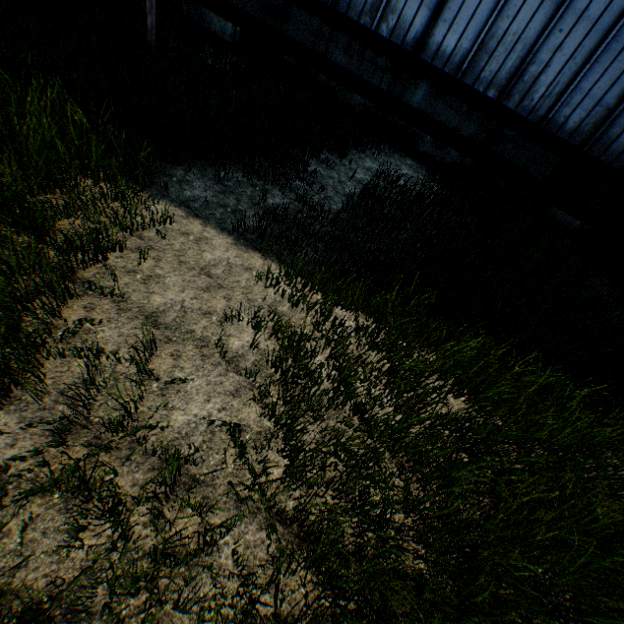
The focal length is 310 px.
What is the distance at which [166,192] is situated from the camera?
4707mm

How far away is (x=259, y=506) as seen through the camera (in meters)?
2.66

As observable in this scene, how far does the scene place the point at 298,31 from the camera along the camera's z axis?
394 inches

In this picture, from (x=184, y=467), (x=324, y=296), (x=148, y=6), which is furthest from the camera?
(x=148, y=6)

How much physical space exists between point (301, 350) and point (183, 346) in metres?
1.27

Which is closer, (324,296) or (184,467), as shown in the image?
(184,467)

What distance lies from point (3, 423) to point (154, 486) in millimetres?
1227

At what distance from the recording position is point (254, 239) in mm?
4844

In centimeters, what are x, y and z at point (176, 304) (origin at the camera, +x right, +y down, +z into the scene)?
(-155, -8, 362)

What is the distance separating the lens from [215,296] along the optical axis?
3885 millimetres

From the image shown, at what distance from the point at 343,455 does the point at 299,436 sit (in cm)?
45

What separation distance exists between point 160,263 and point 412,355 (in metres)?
3.45

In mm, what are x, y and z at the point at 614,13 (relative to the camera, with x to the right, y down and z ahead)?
(7771, -7669, 8086)

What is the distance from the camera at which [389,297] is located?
4293mm

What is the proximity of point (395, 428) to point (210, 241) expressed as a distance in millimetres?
3420

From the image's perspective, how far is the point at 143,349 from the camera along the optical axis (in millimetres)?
3145

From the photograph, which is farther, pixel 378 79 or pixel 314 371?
pixel 378 79

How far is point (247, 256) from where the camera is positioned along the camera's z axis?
14.9ft

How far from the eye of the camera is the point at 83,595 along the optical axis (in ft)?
6.33

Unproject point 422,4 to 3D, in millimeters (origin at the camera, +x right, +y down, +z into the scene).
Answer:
(3127, -8682, 8891)

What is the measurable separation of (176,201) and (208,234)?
81 cm

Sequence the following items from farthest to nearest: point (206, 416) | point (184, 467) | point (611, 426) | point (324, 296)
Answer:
point (611, 426) → point (324, 296) → point (206, 416) → point (184, 467)

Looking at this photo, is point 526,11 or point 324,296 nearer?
point 324,296
